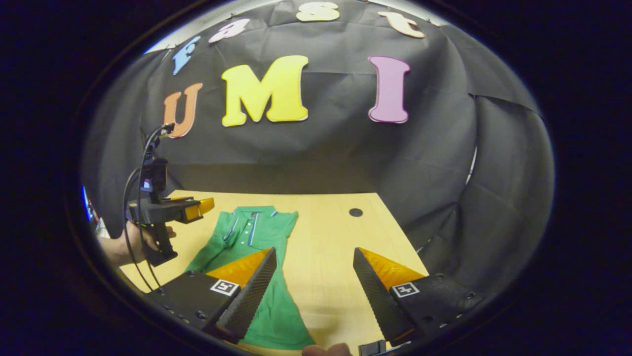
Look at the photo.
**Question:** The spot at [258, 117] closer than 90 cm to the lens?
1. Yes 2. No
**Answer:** 1

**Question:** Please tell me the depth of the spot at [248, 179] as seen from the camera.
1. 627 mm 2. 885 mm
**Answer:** 1

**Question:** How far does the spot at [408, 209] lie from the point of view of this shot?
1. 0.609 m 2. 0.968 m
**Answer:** 1

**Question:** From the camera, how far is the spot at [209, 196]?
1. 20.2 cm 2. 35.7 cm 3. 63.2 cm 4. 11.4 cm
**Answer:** 3

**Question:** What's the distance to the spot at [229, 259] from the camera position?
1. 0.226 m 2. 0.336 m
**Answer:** 2

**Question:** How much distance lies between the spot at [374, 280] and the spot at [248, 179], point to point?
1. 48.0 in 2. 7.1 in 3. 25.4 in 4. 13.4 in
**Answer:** 3

